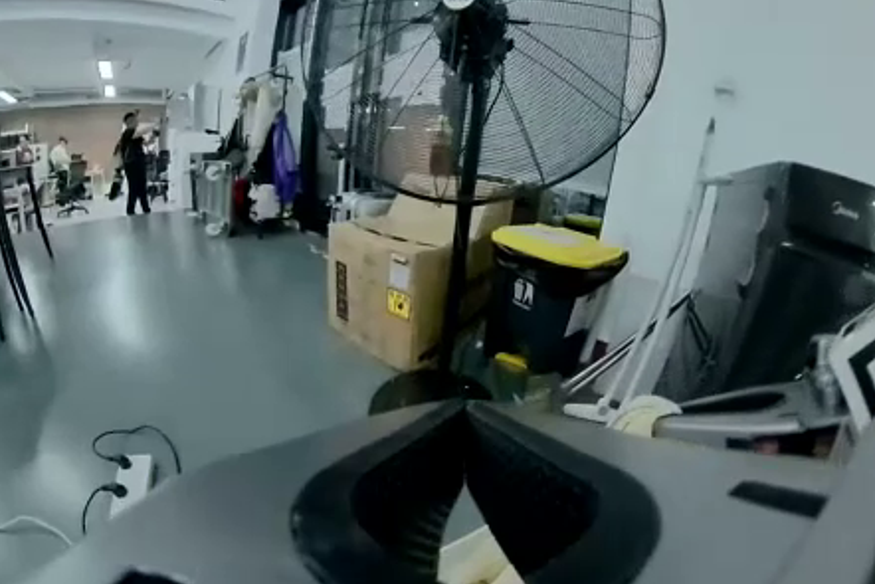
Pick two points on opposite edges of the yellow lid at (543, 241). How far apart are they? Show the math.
Real size ~ 45.4 cm
Edges: (496, 230), (621, 261)
Size in the image = sqrt((621 - 496)**2 + (261 - 230)**2) = 129 px
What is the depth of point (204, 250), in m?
1.948
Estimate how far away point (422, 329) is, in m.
1.017
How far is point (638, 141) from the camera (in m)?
0.987
